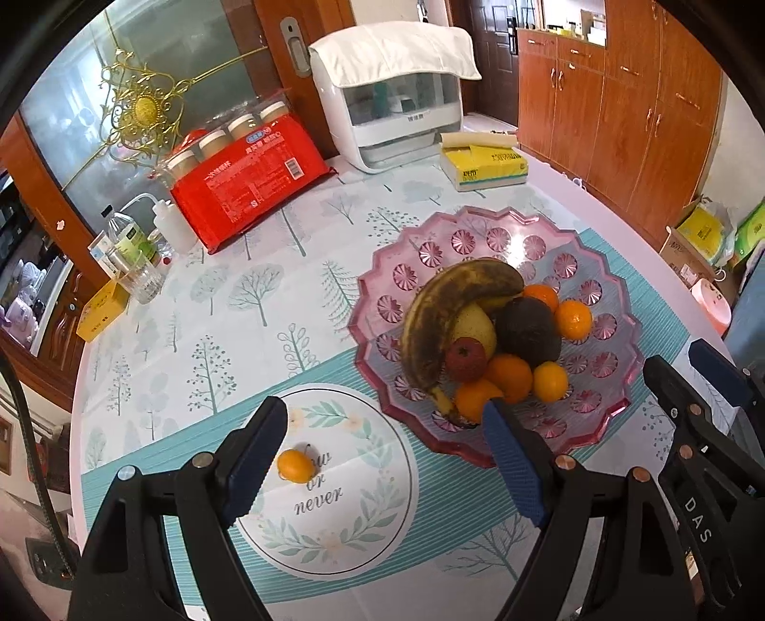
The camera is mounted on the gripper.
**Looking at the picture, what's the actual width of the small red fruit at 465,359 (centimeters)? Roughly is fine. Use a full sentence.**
The span of the small red fruit at 465,359 from edge to edge is 3 cm.

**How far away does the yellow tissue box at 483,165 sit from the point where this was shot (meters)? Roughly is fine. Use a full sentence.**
The distance from the camera to the yellow tissue box at 483,165 is 0.40 m.

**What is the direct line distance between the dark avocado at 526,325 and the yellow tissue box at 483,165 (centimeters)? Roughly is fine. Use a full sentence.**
The 3D distance between the dark avocado at 526,325 and the yellow tissue box at 483,165 comes to 32 cm.

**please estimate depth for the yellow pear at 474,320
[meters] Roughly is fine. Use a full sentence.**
Looking through the camera, the yellow pear at 474,320 is about 0.23 m away.

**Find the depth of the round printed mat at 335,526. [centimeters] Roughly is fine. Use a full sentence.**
Seen from the camera, the round printed mat at 335,526 lies at a depth of 22 cm.

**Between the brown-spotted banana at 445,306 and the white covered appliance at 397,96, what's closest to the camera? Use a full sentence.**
Between the white covered appliance at 397,96 and the brown-spotted banana at 445,306, the nearer to the camera turns out to be the brown-spotted banana.

